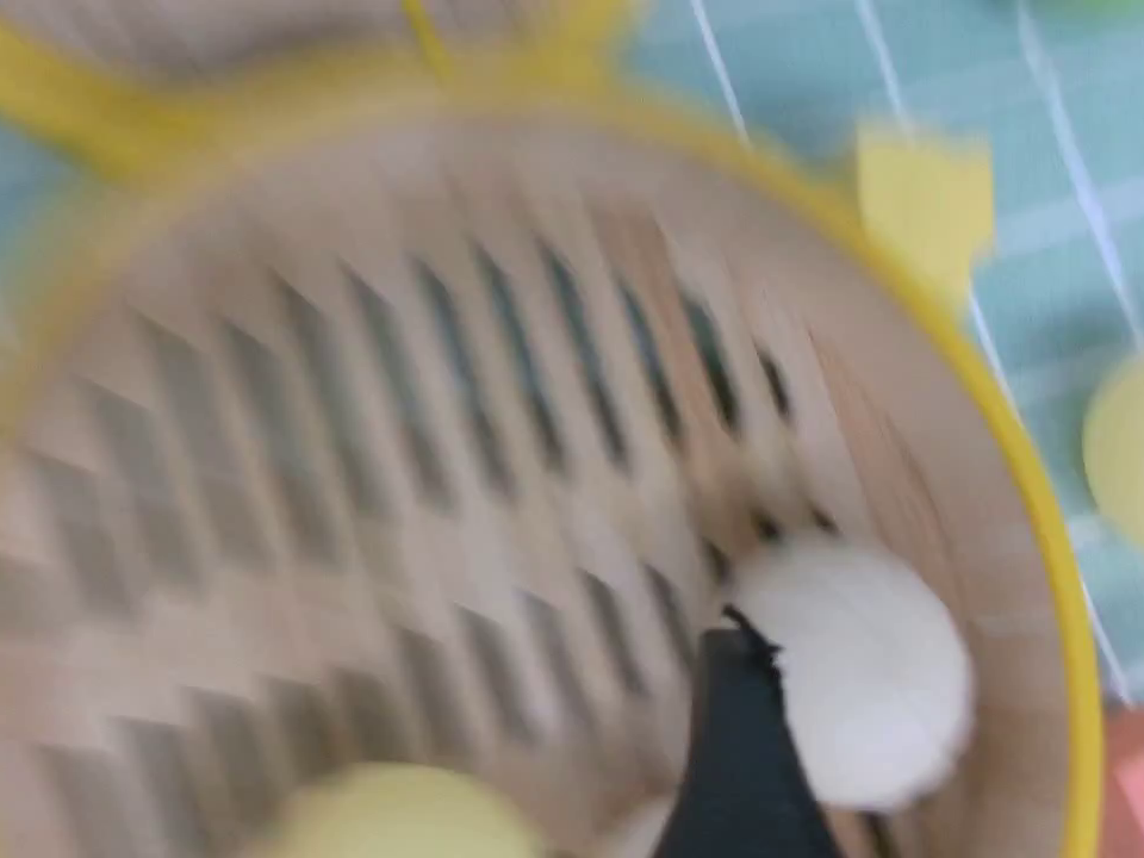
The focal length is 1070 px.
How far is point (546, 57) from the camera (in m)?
0.253
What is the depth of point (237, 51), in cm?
23.8
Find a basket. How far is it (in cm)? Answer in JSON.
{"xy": [483, 353], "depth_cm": 22.8}
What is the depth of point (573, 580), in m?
0.226
